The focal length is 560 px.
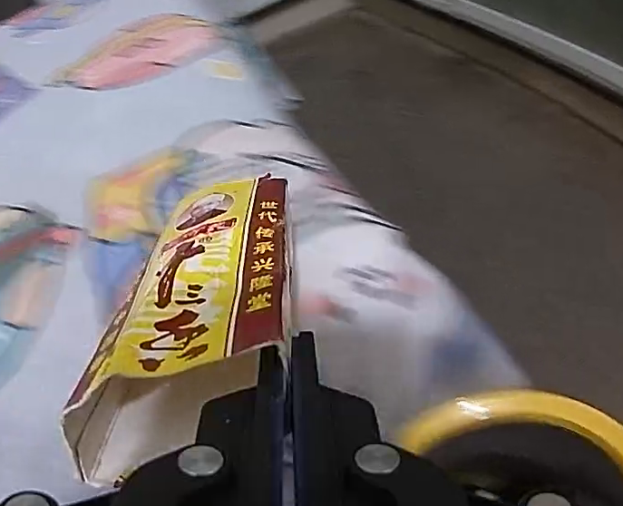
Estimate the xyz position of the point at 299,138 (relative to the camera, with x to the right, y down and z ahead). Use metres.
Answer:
(-0.007, -0.073, 0.352)

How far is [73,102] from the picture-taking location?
44.2cm

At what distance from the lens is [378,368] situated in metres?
0.290

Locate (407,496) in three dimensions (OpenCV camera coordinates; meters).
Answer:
(0.014, 0.035, 0.074)

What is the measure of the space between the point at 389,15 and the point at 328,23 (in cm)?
22.6

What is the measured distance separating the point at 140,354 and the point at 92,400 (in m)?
0.015

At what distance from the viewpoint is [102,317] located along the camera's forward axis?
0.262 m

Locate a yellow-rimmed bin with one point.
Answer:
[568, 425]

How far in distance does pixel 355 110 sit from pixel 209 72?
3.027 feet

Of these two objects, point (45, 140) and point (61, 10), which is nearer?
point (45, 140)

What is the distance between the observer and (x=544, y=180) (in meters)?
0.990

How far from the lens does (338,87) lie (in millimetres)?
1384

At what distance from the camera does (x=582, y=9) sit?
2.900 ft

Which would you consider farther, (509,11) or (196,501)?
(509,11)

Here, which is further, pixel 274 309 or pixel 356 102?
pixel 356 102

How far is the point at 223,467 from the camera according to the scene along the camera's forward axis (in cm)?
8.0

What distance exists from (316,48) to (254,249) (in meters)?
1.538

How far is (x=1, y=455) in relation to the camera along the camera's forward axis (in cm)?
24.1
